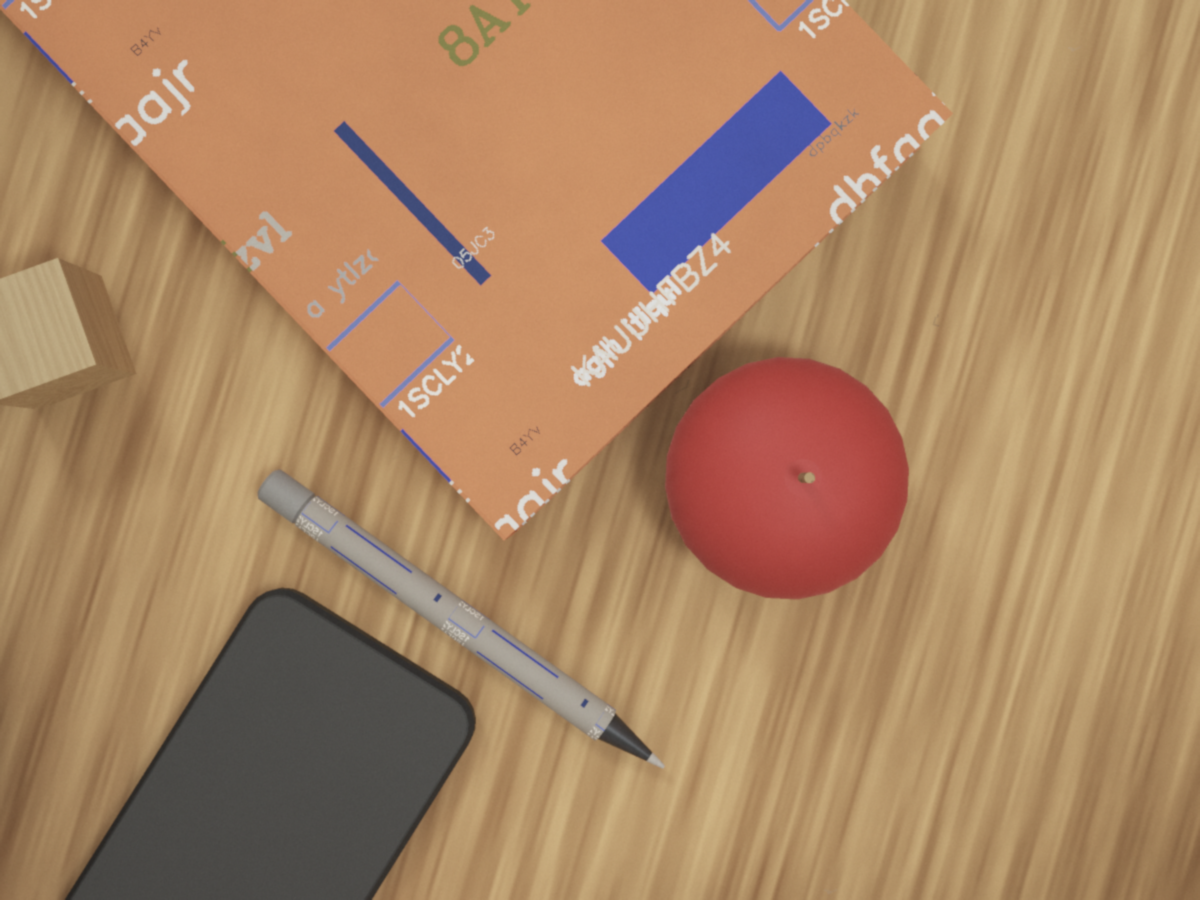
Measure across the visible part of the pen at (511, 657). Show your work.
Actual span ~ 13.7 cm
Edges: (264, 480), (663, 766)
Span in pixels = sqrt((663 - 264)**2 + (766 - 480)**2) = 491 px
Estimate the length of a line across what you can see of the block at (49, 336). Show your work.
Actual span ~ 3.7 cm
Edges: (26, 270), (71, 396)
Span in pixels = sqrt((71 - 26)**2 + (396 - 270)**2) = 134 px
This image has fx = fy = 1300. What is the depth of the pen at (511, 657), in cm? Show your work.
Depth = focal length * actual span / span in pixels = 1300 * 13.7 / 491 = 36.3 cm
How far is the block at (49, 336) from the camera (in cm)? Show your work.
Depth = focal length * actual span / span in pixels = 1300 * 3.7 / 134 = 35.9 cm
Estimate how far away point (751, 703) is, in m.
0.370
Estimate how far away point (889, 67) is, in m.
0.339
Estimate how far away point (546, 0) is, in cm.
34.0
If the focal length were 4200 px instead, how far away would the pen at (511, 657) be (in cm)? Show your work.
Depth = focal length * actual span / span in pixels = 4200 * 13.7 / 491 = 117.2 cm
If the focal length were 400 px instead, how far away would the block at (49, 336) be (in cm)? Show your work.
Depth = focal length * actual span / span in pixels = 400 * 3.7 / 134 = 11.0 cm
